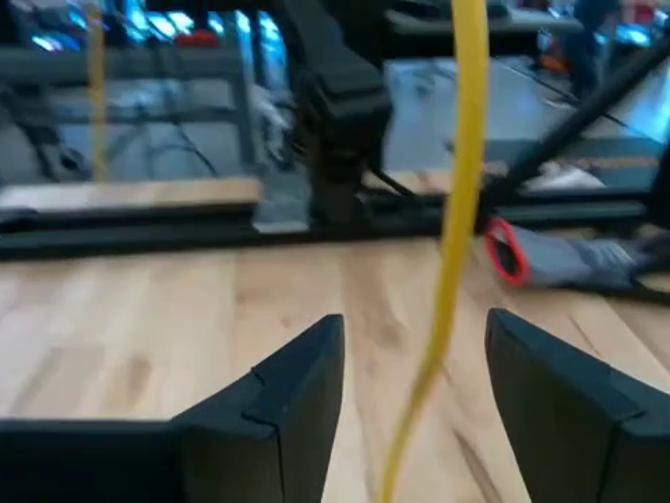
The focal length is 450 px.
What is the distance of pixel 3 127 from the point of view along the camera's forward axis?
2209 millimetres

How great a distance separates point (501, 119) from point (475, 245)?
10.139 feet

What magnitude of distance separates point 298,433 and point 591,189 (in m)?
0.553

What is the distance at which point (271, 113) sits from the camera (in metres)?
2.328

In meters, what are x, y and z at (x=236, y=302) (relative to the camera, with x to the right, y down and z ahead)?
(-0.081, 0.043, 0.387)

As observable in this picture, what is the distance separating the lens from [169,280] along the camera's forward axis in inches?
16.49

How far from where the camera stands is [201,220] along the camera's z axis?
0.486m

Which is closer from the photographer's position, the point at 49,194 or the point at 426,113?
the point at 49,194

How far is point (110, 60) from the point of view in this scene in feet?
5.899

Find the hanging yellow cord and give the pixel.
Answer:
[459, 183]

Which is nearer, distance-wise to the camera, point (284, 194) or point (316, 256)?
point (316, 256)

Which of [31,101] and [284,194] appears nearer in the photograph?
[284,194]

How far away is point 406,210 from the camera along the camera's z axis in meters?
0.476

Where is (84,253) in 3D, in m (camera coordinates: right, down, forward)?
(-0.237, 0.002, 0.452)

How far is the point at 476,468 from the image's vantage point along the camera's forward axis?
0.247 m

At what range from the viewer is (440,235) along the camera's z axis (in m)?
0.464

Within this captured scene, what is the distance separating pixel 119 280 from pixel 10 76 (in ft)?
6.542

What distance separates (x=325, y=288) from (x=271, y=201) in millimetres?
141
